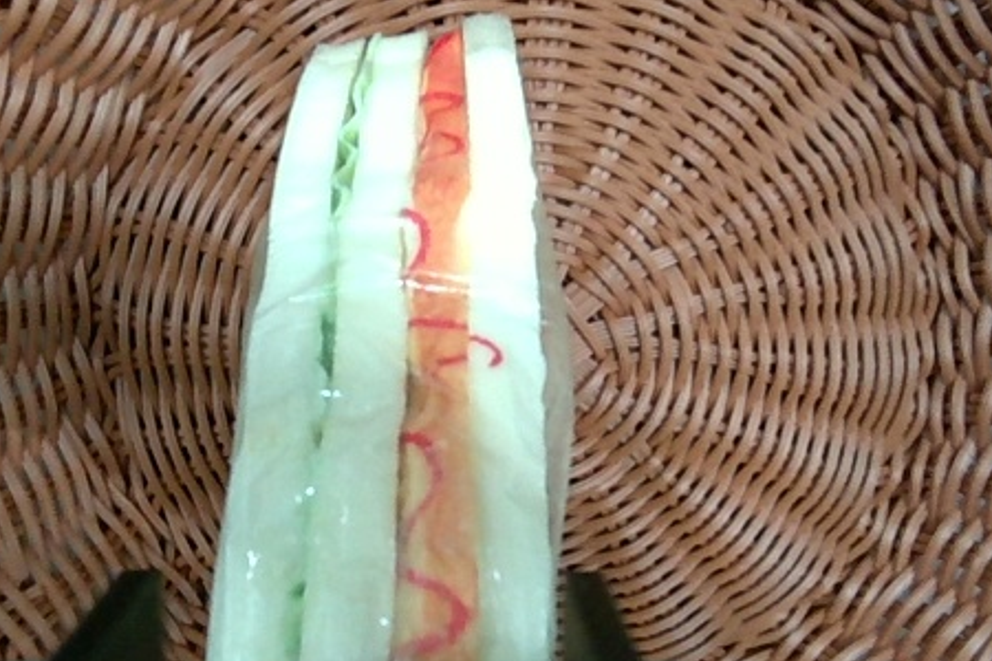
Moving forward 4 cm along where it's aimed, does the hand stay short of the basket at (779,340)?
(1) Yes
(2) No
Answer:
(1) Yes
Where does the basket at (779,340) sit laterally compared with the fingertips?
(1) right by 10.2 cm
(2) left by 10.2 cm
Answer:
(1) right by 10.2 cm
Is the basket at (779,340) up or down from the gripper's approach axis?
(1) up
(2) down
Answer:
(1) up
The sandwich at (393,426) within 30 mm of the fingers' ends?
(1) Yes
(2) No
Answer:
(2) No
